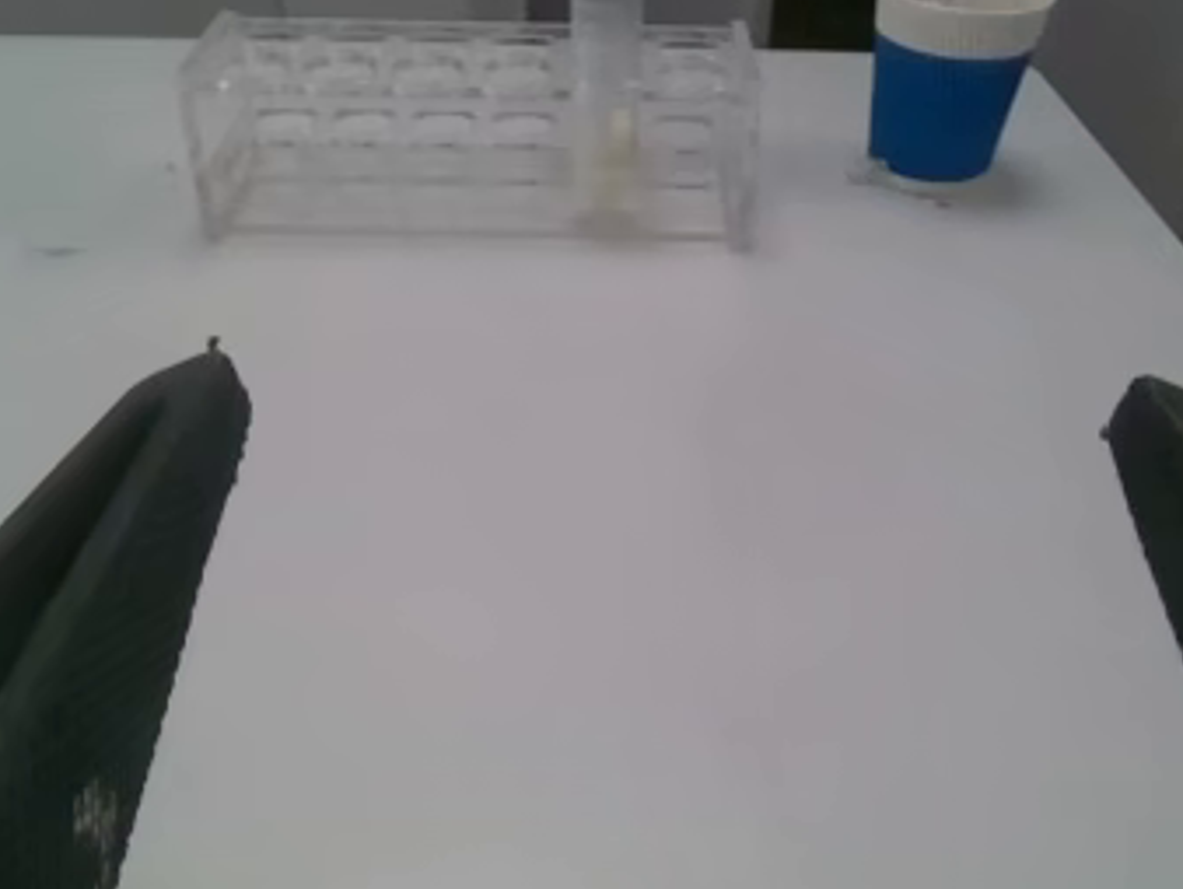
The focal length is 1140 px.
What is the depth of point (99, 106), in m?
0.604
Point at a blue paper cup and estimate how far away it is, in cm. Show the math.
Pixel: (953, 50)
Opposite edges: (876, 69), (1019, 76)
Size in the image = sqrt((1019 - 876)^2 + (76 - 69)^2) = 143 px
True size: about 6.2 cm
Depth = focal length * true size / size in the image = 1140 * 6.2 / 143 = 49.4 cm
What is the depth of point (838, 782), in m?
0.289
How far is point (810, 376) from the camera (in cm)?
42.2
